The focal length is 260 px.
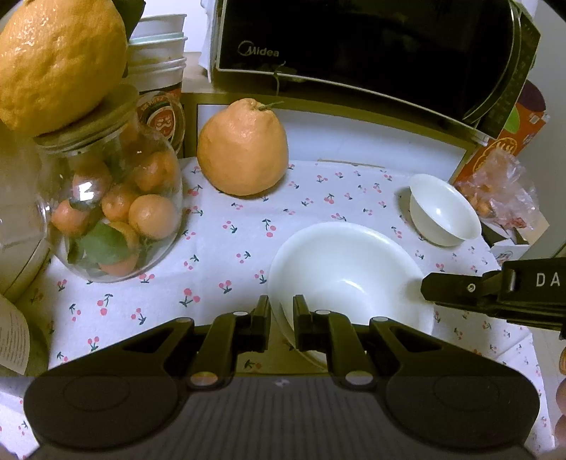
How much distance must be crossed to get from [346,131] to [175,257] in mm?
280

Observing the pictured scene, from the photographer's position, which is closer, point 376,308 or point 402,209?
point 376,308

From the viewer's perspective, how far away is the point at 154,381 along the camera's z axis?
0.176 ft

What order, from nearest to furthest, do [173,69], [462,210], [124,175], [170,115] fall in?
[124,175] < [173,69] < [170,115] < [462,210]

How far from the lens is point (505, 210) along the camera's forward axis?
467 millimetres

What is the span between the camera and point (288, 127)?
32.7 centimetres

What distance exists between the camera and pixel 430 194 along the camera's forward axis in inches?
12.57

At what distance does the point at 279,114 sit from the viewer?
31.1 centimetres

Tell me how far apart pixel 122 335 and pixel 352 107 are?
364mm

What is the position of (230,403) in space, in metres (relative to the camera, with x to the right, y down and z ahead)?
(-0.011, 0.036, 0.050)

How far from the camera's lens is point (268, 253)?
23.6cm

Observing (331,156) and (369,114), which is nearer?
(369,114)

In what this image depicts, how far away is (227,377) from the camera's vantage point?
59 mm

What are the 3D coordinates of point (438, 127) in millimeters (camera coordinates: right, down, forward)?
(265, -190, 358)

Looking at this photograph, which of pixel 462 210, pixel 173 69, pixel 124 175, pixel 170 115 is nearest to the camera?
pixel 124 175

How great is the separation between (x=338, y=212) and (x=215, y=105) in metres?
0.20

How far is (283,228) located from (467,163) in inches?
22.32

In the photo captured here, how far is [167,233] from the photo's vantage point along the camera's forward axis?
205 mm

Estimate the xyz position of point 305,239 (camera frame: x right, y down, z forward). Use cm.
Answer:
(1.9, -0.1, 20.5)

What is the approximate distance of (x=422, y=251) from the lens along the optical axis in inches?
10.93

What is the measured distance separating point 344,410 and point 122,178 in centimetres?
18.9

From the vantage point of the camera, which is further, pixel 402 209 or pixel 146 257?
pixel 402 209

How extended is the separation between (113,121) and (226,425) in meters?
0.17
